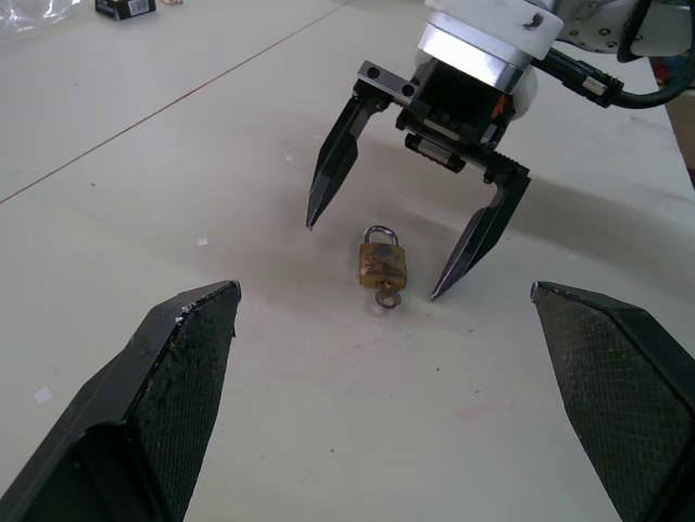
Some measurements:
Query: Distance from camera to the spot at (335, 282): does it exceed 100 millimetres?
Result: Yes.
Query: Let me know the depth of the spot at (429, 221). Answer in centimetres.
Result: That's 25.1 centimetres.
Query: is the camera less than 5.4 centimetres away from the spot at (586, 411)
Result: No.
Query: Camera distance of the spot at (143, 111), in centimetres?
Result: I'd say 30.6 centimetres.
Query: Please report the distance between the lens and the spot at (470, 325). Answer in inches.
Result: Maybe 8.2 inches.
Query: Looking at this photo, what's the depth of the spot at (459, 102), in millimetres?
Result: Estimated at 179 millimetres.
